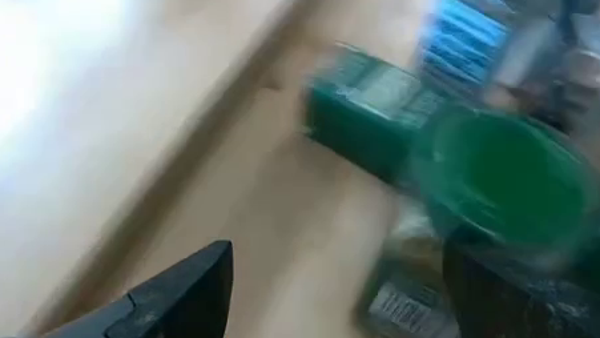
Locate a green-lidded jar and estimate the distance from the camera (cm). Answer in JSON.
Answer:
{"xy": [506, 178], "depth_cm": 11.5}

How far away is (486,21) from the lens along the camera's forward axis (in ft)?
0.684

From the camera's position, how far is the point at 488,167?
117mm

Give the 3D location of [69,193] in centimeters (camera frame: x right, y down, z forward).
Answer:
(-9.0, 1.0, 16.7)

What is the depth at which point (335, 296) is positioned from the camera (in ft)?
0.641

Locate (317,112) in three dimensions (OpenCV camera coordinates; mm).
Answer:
(9, -29, 228)

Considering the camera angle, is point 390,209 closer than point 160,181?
No

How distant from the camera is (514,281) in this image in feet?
0.254

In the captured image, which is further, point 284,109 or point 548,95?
point 284,109

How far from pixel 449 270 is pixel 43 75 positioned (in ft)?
0.666

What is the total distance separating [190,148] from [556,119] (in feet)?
0.613

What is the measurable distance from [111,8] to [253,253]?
0.159 m

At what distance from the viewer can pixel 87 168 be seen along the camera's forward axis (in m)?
0.176

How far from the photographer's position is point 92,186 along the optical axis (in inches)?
6.70

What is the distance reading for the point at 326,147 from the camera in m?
0.247

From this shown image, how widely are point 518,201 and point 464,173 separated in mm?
15

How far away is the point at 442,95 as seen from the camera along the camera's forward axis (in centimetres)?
21.8

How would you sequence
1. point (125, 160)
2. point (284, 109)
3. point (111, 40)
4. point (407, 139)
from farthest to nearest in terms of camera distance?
point (284, 109)
point (111, 40)
point (407, 139)
point (125, 160)
